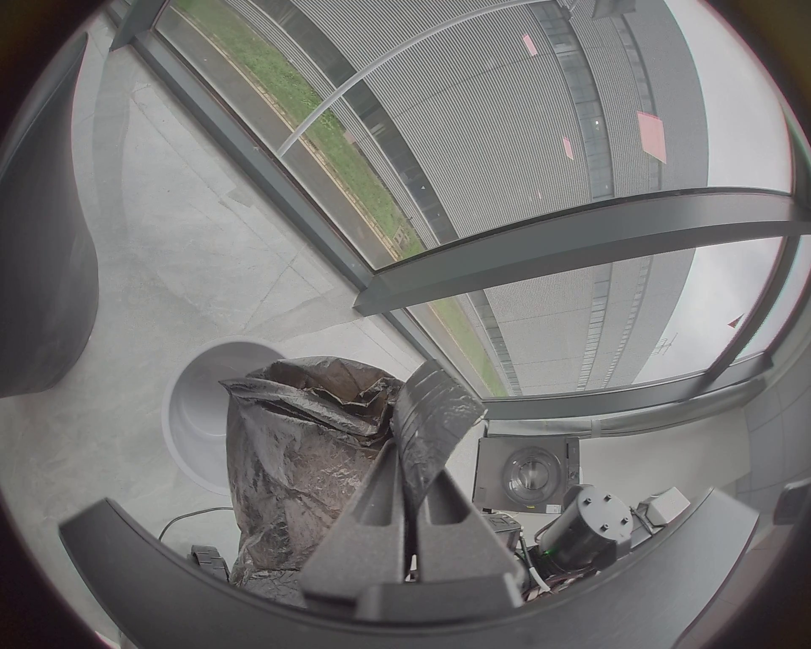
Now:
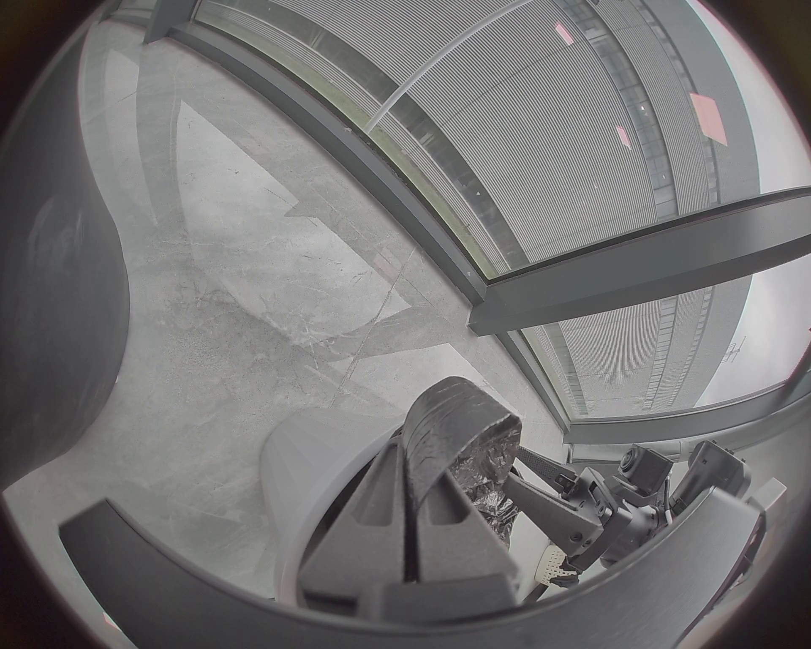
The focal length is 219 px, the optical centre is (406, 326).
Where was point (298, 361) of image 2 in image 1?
[204, 326]
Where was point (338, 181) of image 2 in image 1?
[244, 193]
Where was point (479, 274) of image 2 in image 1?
[365, 266]
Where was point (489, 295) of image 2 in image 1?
[374, 283]
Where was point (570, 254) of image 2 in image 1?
[435, 249]
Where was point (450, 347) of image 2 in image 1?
[332, 323]
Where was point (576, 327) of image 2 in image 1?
[455, 311]
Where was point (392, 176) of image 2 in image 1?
[289, 186]
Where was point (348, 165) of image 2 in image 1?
[254, 178]
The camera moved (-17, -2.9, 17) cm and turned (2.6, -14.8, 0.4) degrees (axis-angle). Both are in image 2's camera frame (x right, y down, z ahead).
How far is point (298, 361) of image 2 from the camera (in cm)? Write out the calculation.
Match in image 1: (204, 326)
Lens distortion: too large to triangulate
Estimated depth ≈ 31.0 cm
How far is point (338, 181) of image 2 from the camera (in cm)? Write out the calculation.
Match in image 1: (244, 193)
Lens distortion: too large to triangulate
Estimated depth ≈ 42.0 cm
